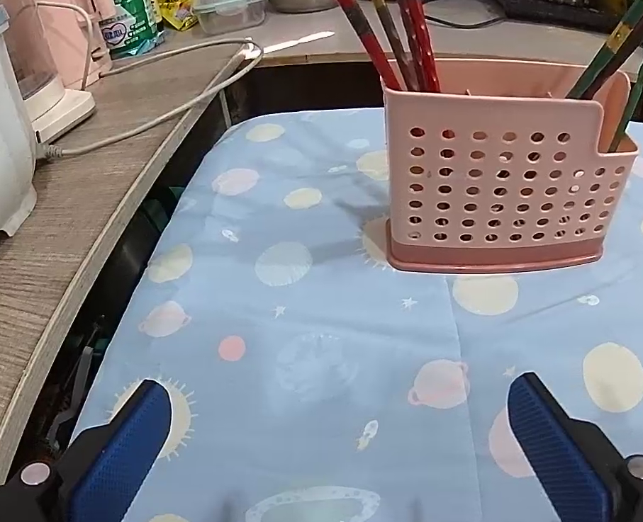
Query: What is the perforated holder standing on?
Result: It stands on a light blue cloth printed with planets, suns and rockets.
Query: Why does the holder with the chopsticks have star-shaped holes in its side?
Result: The holes are oval, not star-shaped.
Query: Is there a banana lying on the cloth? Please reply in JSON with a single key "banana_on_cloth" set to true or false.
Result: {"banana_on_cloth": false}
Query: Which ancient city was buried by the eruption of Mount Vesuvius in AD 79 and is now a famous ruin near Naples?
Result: The Roman city of Pompeii was buried by that eruption.
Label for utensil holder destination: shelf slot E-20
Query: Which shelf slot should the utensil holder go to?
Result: Slot E-20
Query: Looking at this photo, what's the depth of the pink perforated holder at column 505, row 185?
Result: Around 26.5cm.
